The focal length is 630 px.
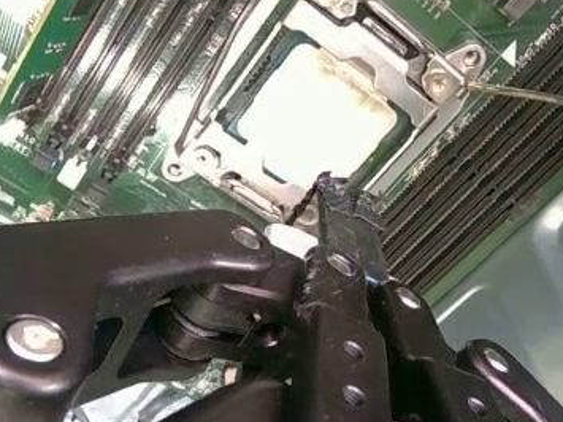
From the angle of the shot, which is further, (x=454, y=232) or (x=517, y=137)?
(x=454, y=232)

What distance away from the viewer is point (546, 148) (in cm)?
22.3

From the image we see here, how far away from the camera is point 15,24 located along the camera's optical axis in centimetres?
20.7

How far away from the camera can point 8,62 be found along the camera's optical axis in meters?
0.214

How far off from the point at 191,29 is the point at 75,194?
0.077m

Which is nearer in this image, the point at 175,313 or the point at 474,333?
the point at 175,313

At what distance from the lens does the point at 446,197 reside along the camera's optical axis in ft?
0.761

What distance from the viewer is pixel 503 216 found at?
237 mm

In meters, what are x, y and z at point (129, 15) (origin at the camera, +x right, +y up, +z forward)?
(-0.048, 0.061, 0.202)

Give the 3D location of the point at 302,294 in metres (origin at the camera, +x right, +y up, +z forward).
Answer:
(0.004, -0.015, 0.109)

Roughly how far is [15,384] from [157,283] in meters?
0.033

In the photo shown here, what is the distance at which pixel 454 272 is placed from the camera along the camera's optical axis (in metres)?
0.249

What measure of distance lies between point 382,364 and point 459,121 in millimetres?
147

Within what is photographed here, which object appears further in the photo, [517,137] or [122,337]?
[517,137]

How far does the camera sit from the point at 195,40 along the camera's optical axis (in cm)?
20.7

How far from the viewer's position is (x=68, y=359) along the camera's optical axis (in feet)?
0.225

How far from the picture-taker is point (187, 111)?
21.9 centimetres

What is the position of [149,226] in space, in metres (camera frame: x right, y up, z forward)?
(-0.021, -0.003, 0.101)

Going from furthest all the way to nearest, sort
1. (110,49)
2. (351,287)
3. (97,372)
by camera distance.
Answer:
(110,49) → (351,287) → (97,372)

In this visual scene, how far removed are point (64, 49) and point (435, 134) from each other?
125mm

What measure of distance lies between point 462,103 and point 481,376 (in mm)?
127

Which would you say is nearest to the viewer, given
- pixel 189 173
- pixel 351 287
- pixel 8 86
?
pixel 351 287
